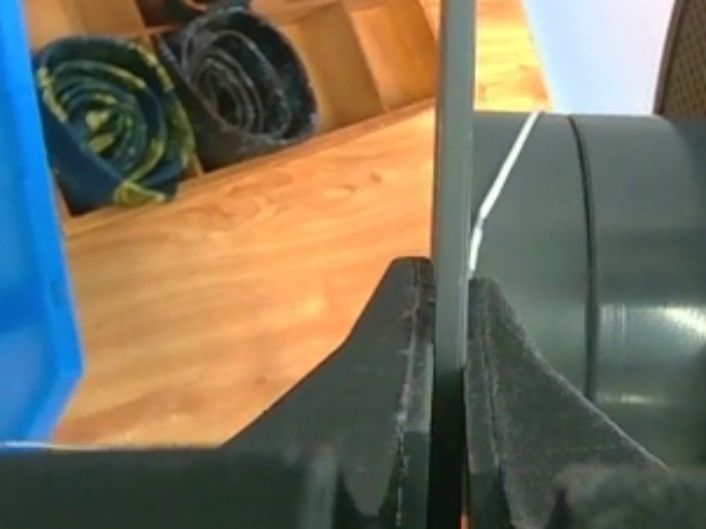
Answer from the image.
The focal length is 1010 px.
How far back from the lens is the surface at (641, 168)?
Roughly 17.2 centimetres.
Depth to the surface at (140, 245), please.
56.8 centimetres, roughly.
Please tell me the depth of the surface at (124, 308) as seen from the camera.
It's 55.4 centimetres away.
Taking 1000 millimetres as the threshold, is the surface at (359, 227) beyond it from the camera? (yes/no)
no
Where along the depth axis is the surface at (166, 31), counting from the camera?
I'd estimate 54.4 centimetres.
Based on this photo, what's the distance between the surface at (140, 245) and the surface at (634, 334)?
Approximately 43.6 centimetres.
